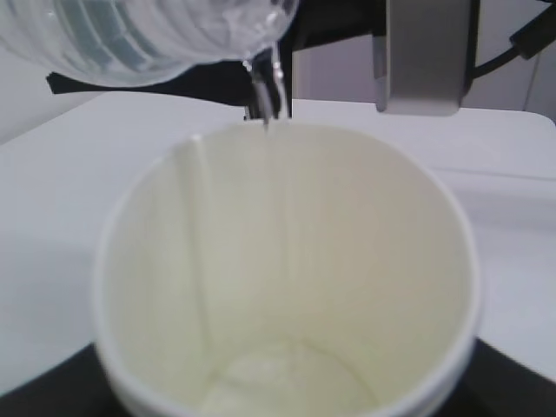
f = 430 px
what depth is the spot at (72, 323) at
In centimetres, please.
approx. 24.4 centimetres
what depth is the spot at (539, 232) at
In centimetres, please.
approx. 30.0 centimetres
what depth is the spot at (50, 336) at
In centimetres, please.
approx. 23.6 centimetres
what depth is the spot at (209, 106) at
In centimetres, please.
approx. 56.4 centimetres
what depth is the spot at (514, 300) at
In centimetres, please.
approx. 24.6 centimetres
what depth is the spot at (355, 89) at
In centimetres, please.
approx. 167.3 centimetres
